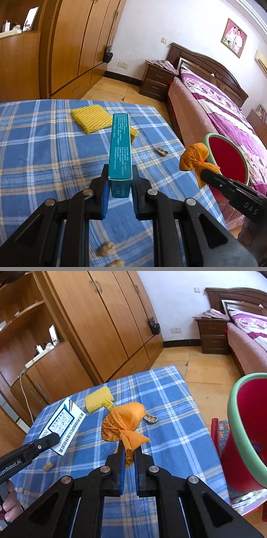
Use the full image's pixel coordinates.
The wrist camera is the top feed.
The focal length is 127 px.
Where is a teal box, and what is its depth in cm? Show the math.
Pixel: (119, 152)
Edge pixels: (109, 155), (131, 155)
Span in the image = 131 − 109 = 22 px
Real span ≈ 1.8 cm
Distance from the camera = focal length × real span / span in the image = 127 × 1.8 / 22 = 10.4 cm
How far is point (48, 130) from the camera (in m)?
0.231
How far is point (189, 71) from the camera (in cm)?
159.2
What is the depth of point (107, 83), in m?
1.891
